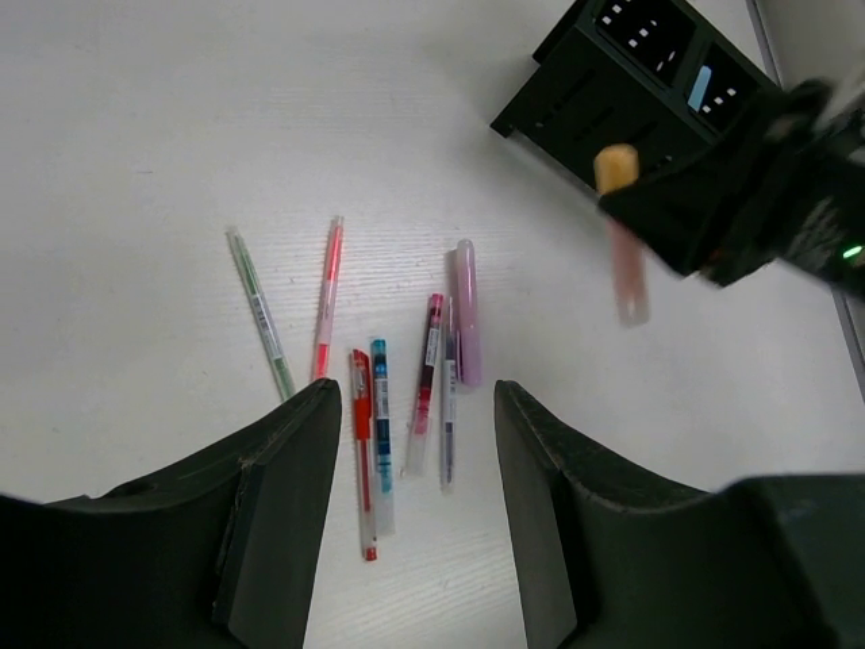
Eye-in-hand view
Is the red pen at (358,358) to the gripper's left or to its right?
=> Left.
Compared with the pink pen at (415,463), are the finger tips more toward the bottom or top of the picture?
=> Top.
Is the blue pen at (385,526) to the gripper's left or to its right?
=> Left.
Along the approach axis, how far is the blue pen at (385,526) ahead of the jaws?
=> Around 4.7 centimeters.
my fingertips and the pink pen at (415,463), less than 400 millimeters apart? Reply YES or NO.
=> YES.
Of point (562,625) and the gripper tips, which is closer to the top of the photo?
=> The gripper tips.
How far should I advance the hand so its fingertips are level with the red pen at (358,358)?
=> Around 14.7 centimeters.
